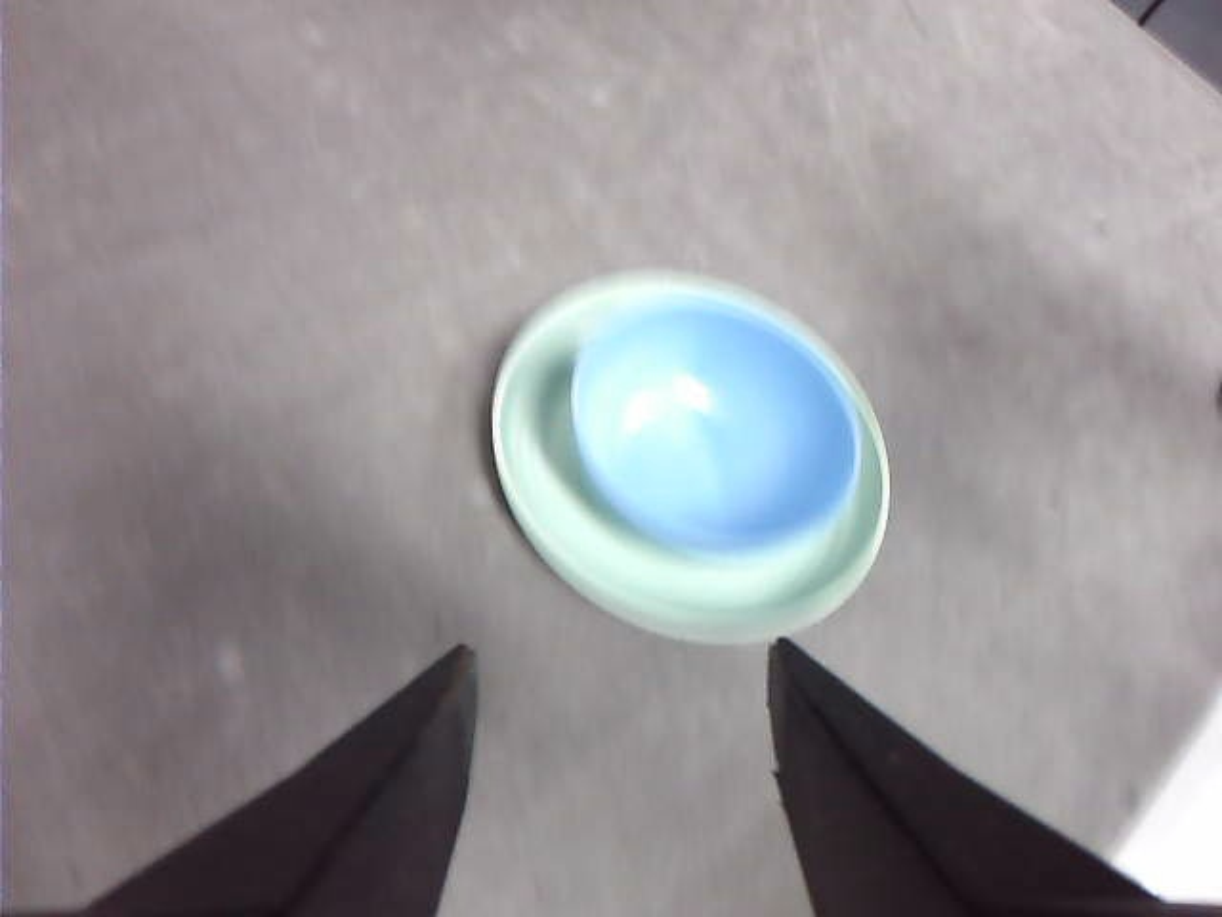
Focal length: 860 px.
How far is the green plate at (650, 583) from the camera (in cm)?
41.6
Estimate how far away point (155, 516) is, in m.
0.361
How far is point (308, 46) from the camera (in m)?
0.521
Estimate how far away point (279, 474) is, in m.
0.383
